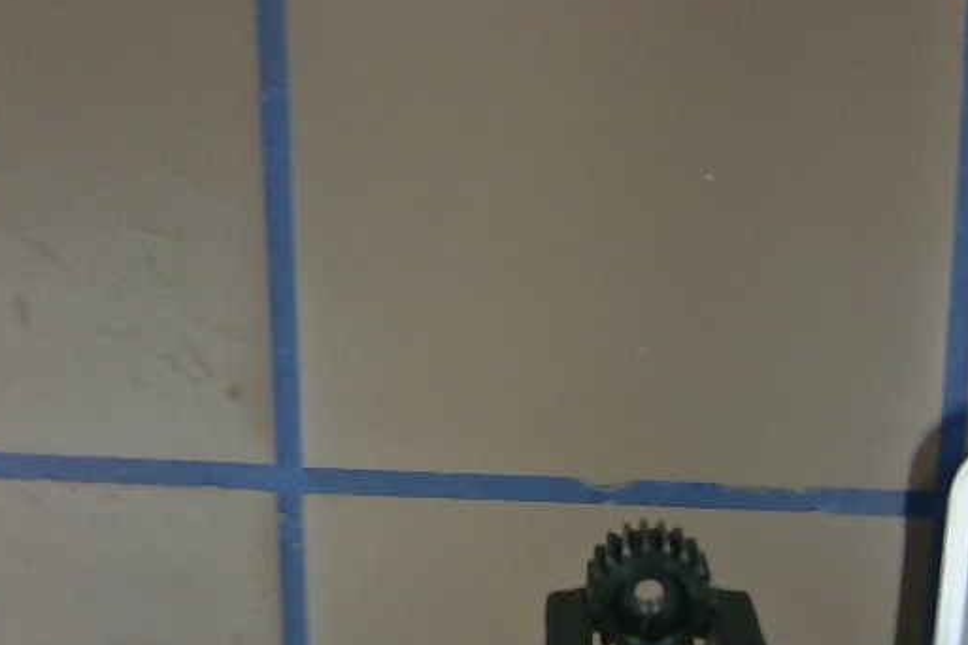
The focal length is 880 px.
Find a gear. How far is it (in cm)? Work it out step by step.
Pixel: (651, 600)
Endpoints: (587, 592), (714, 592)
Apparent span = 714 − 587 = 127 px
Actual span ≈ 2.3 cm
Distance from the camera = focal length × actual span ÷ apparent span = 880 × 2.3 ÷ 127 = 15.9 cm
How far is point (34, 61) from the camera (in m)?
0.299
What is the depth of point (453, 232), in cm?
30.6
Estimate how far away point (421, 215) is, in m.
0.305
